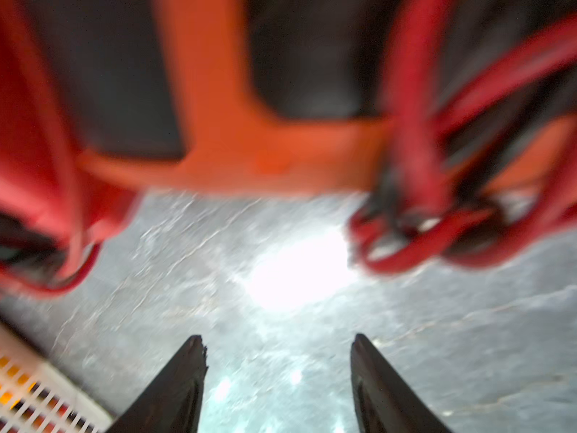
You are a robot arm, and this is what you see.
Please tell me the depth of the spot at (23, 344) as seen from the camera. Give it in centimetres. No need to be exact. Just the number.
21
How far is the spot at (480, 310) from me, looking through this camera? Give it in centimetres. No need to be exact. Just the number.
11
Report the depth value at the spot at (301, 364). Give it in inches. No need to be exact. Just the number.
6
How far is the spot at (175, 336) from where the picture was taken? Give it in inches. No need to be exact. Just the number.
6
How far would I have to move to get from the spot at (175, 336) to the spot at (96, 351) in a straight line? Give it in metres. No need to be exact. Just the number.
0.09
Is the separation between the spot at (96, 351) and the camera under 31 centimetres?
Yes
